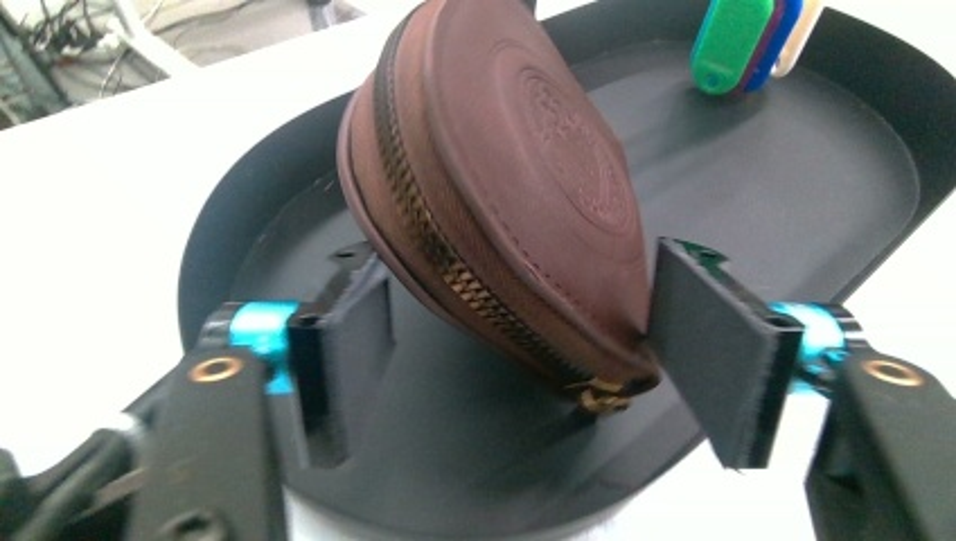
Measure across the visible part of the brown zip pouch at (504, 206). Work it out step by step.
True span: about 8.4 cm
Endpoints: (390, 37), (632, 396)
Apparent span = sqrt((632 - 390)^2 + (396 - 37)^2) = 433 px
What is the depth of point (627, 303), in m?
0.105
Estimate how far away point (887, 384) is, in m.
0.066
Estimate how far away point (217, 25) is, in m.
1.522
